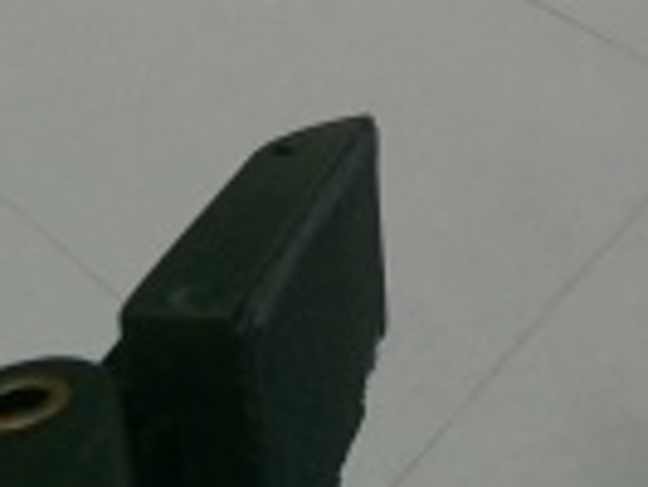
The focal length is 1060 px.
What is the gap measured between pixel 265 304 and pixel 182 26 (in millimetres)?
160

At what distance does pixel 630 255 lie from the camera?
0.168 m

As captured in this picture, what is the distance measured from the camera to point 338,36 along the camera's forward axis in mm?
213

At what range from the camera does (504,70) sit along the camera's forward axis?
0.646 feet

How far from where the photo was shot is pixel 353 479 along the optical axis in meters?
0.162

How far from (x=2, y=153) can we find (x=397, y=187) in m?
0.077

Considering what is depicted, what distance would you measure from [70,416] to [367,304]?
0.037 m

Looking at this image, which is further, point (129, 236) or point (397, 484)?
point (129, 236)

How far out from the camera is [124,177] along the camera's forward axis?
8.14 inches

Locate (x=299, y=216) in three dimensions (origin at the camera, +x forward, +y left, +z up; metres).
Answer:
(0.085, 0.001, 0.002)

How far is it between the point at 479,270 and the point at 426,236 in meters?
0.012

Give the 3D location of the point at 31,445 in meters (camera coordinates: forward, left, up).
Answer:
(0.070, 0.016, -0.012)

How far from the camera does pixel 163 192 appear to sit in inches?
7.97

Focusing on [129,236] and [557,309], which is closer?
[557,309]

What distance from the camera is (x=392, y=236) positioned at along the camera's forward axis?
0.183 meters

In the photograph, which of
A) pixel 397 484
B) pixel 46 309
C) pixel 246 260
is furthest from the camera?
pixel 46 309

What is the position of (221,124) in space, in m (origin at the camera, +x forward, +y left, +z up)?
(0.208, 0.018, 0.023)

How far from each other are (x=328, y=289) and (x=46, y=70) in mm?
154

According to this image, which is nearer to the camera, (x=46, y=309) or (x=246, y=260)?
(x=246, y=260)

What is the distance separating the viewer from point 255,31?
0.219 meters

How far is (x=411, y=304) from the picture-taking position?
17.5 cm

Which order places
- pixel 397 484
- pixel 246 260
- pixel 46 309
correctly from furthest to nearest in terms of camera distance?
pixel 46 309
pixel 397 484
pixel 246 260

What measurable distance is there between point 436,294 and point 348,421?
8.2 centimetres
